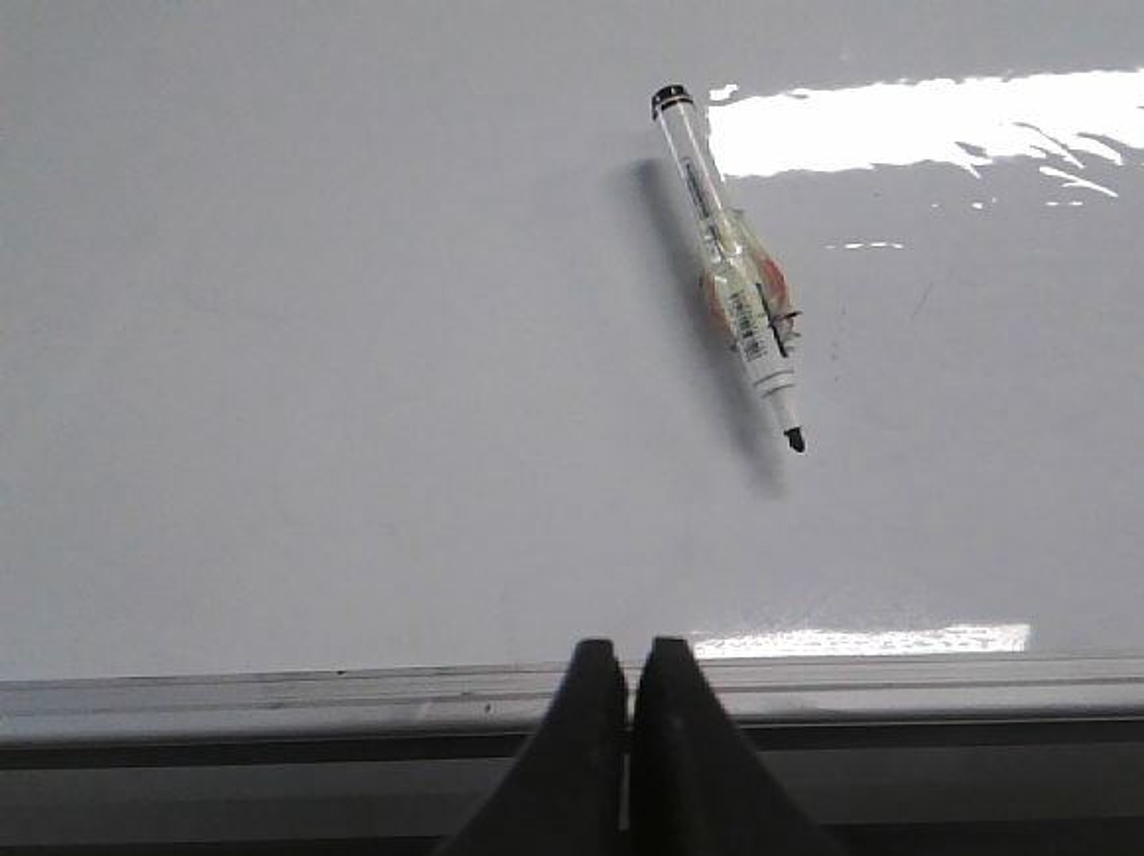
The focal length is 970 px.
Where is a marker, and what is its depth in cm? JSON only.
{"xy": [745, 286], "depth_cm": 32.3}
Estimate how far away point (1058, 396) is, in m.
0.340
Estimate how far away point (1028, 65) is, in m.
0.377
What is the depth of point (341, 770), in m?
0.312
